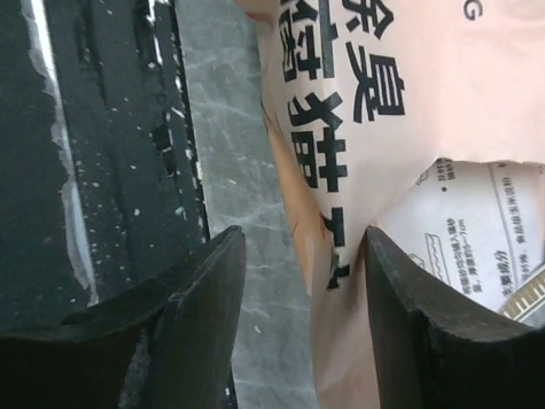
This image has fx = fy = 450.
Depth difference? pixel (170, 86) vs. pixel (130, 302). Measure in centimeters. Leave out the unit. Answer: 15.7
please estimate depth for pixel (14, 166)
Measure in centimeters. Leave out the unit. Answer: 24.0
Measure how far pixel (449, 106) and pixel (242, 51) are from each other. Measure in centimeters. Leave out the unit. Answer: 14.2
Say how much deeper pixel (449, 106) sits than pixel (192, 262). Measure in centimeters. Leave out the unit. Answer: 2.7
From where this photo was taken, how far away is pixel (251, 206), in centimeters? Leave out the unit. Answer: 26.3
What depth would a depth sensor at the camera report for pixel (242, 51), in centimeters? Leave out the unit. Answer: 24.9
